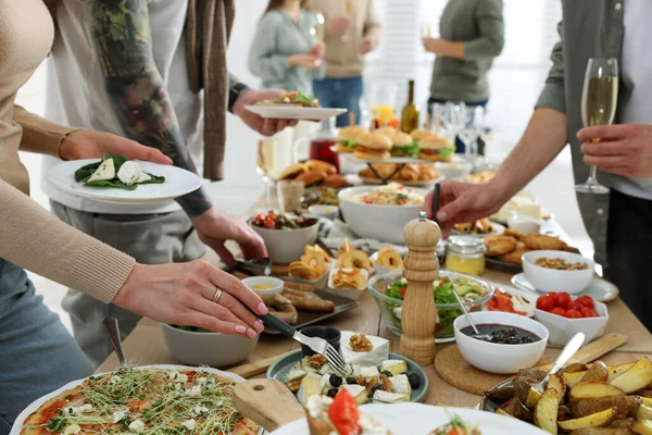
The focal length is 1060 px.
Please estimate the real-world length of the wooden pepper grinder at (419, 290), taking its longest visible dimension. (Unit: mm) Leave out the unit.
224
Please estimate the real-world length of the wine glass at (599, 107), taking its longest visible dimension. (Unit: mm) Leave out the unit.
249
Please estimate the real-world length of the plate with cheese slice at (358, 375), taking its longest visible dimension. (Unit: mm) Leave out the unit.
220
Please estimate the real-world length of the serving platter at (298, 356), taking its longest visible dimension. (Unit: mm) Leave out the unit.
225
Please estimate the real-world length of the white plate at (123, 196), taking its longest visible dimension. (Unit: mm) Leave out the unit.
221
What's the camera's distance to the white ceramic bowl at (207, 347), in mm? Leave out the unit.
1517
